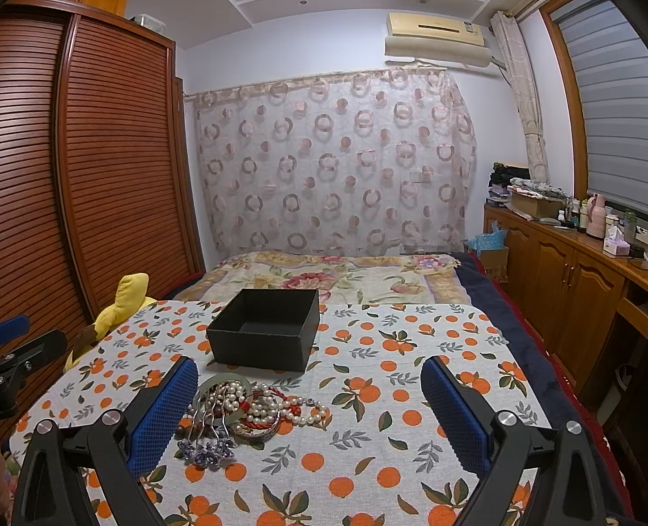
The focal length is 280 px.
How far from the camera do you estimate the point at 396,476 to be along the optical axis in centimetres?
17.9

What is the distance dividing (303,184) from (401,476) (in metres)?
2.15

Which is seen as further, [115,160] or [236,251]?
[236,251]

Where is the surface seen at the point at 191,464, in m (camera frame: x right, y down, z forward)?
(-0.126, 0.192, 0.189)

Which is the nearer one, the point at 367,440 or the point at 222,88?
the point at 367,440

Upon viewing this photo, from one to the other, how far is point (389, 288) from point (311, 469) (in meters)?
1.04

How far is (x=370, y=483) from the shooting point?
0.577 feet

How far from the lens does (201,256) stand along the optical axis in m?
2.26

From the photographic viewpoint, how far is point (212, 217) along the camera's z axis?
231.9cm

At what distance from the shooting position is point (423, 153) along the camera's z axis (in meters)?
1.95

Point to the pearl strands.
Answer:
(296,419)

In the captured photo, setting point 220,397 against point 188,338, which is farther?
point 188,338

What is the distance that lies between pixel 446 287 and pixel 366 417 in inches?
40.20

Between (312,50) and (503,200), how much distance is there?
1.93 meters

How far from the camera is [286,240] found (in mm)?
2317

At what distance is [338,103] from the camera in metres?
1.92

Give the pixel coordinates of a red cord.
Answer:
(257,422)

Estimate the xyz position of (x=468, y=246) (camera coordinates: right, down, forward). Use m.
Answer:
(1.085, -0.136, 1.862)

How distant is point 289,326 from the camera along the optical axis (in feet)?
1.40
